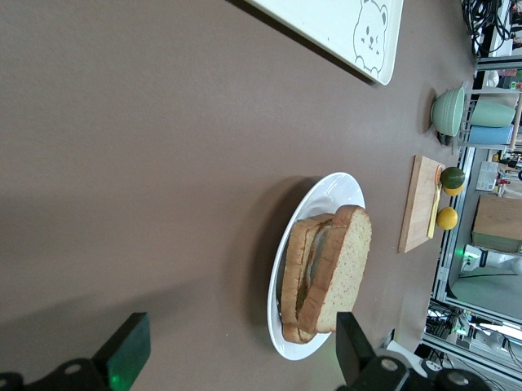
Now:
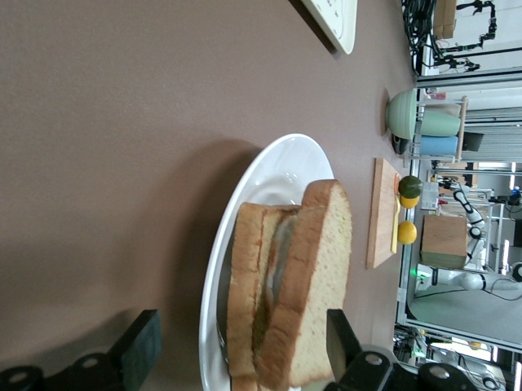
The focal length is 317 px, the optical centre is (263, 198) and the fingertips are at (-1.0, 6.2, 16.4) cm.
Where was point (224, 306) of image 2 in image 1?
[280, 282]
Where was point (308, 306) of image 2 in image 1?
[331, 288]
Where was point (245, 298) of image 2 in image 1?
[293, 279]
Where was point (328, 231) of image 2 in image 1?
[348, 241]
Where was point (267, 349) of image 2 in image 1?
[304, 309]
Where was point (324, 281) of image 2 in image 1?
[343, 272]
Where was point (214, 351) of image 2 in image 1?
[273, 308]
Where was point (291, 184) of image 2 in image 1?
[331, 201]
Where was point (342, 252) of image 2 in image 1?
[361, 251]
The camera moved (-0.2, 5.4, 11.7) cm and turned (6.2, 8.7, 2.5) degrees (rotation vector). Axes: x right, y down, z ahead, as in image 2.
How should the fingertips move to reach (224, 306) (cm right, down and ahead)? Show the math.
Match in image 1: (280, 282)
Lens distortion: small
Without the rotation = (280, 282) rotated by (-6.2, -8.7, -2.5) degrees = (236, 320)
Shift in y = 320 - 306 = 14 px
Pixels from centre = 320 - 198 = 122 px
Depth = (focal length * move down - pixels from centre * move ahead) / shift = (317 * 5.4 - 122 * 11.7) / 14 = (1711.8 - 1427.4) / 14 = 284.4 / 14 = 20.3 cm
Right of the camera = (x - centre x) * depth / focal length = (224 - 263) * 20.3 / 317 = -2.5 cm
Down from the camera = (y - centre y) * depth / focal length = (306 - 198) * 20.3 / 317 = 6.9 cm
Offset = (right, down, depth) - fingertips = (-2.5, 6.9, 20.3) - (-1.0, 6.2, 16.4) = (-1.5, 0.7, 3.9) cm
Between the fingers? no
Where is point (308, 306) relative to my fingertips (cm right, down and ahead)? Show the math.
Match in image 1: (331, 288)
Lens distortion: small
Without the rotation = (331, 288) rotated by (-6.2, -8.7, -2.5) degrees = (288, 322)
Shift in x = 288 - 308 = -20 px
Pixels from centre = 288 - 263 = 25 px
Depth = (focal length * move right - pixels from centre * move ahead) / shift = (317 * (-0.2) - 25 * 11.7) / (-20) = (-63.4 - 292.5) / (-20) = -355.9 / (-20) = 17.8 cm
Right of the camera = (x - centre x) * depth / focal length = (308 - 263) * 17.8 / 317 = 2.5 cm
Down from the camera = (y - centre y) * depth / focal length = (306 - 198) * 17.8 / 317 = 6.1 cm
Offset = (right, down, depth) - fingertips = (2.5, 6.1, 17.8) - (-1.0, 6.2, 16.4) = (3.5, -0.1, 1.4) cm
Between the fingers? maybe
